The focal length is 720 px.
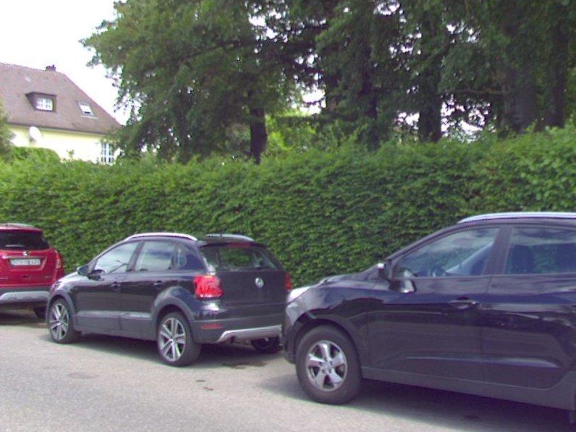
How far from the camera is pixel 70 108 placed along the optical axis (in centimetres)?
4832

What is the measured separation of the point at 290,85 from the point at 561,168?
40.2ft

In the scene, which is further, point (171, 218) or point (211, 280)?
point (171, 218)

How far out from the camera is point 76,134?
4628 cm

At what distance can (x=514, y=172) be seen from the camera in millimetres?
9237

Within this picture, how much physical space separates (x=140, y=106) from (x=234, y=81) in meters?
3.98

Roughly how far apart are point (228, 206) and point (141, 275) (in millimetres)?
4169

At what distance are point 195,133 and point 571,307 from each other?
19.2 meters

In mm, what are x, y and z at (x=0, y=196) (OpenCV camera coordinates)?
(-7296, -482, 18848)

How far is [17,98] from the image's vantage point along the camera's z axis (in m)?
46.1

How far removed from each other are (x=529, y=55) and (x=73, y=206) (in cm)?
1022

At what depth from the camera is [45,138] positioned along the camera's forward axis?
45.2 m

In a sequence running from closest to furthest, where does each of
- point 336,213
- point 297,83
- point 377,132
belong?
point 336,213, point 377,132, point 297,83

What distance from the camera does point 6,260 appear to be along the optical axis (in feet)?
39.3

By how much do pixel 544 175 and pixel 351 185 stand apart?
3.12 metres

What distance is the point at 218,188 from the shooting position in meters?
13.3

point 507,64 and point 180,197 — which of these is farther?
point 180,197

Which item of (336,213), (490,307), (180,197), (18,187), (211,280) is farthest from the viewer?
(18,187)

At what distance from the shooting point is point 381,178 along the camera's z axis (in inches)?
420

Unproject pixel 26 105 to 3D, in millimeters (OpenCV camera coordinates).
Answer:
(-16209, -6732, 46021)

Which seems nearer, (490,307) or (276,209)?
(490,307)

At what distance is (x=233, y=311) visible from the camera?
806 centimetres

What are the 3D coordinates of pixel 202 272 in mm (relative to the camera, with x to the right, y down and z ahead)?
(-942, 609, 8128)
